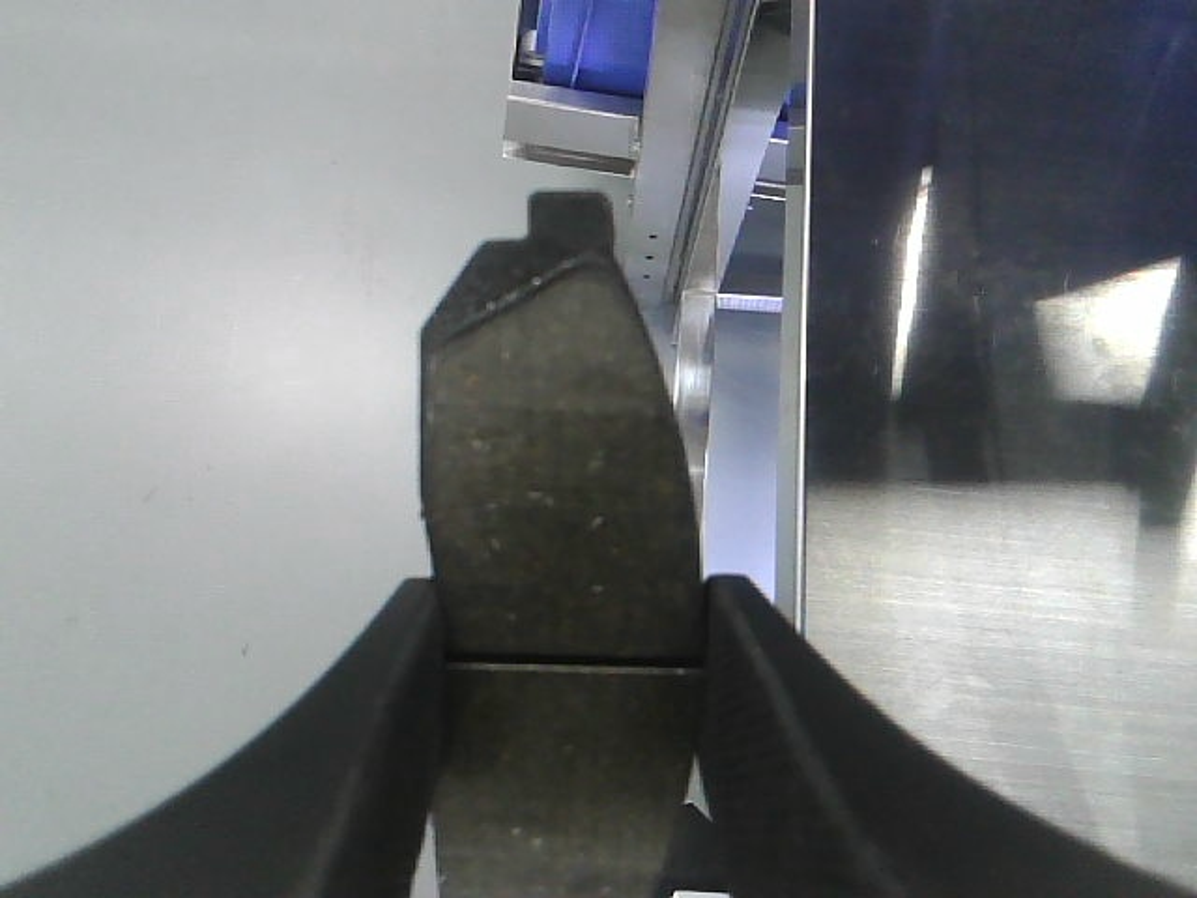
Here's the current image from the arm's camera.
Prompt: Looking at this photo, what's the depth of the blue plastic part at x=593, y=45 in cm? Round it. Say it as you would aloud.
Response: eighty-two centimetres

